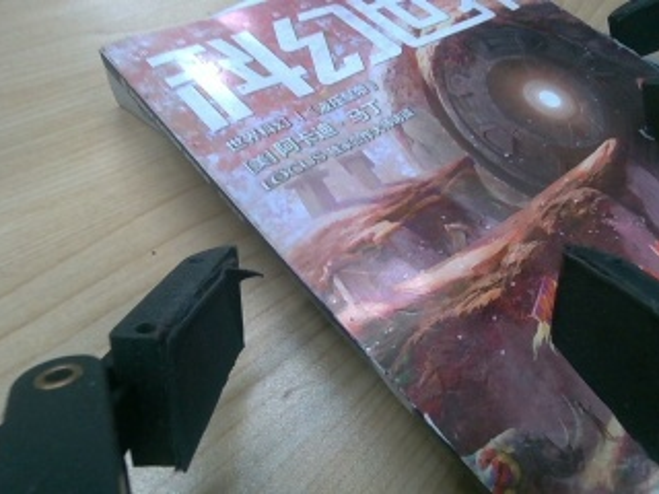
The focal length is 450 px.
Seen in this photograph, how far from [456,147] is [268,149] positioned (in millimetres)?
55

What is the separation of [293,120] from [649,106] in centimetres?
12.2

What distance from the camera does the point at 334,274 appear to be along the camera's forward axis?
0.358ft

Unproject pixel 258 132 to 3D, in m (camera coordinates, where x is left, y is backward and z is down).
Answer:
(0.021, -0.134, -0.034)

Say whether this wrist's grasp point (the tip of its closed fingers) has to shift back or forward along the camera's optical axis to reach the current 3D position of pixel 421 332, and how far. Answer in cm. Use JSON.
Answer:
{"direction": "back", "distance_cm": 2.2}

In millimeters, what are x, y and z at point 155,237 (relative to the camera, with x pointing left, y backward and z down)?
(52, -136, -3)

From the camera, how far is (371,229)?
10.3 cm

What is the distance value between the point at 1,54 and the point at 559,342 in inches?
8.42

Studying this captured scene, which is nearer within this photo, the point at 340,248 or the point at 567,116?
the point at 340,248

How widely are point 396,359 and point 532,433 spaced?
1.37 inches

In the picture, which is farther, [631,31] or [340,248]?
[631,31]

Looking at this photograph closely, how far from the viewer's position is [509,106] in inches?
6.08

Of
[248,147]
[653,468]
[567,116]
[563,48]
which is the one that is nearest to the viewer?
[653,468]

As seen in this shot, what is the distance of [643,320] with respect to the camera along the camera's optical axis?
0.215 ft

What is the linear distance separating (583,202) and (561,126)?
0.114 feet

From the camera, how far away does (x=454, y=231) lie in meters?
0.107

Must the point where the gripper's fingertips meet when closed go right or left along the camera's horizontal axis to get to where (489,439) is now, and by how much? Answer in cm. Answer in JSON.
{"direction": "right", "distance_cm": 1.7}

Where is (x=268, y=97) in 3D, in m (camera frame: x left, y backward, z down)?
(0.019, -0.143, -0.048)

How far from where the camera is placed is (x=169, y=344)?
6.4 cm

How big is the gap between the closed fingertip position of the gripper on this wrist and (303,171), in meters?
0.034

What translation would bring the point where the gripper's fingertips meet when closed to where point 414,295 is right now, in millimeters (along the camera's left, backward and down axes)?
(-4, 11, 5)

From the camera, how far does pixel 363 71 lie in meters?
0.156

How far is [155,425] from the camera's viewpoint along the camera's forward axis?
0.064 metres

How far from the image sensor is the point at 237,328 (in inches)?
3.63

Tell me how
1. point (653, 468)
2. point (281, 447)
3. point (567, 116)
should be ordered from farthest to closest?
point (567, 116)
point (281, 447)
point (653, 468)

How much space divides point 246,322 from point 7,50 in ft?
0.492
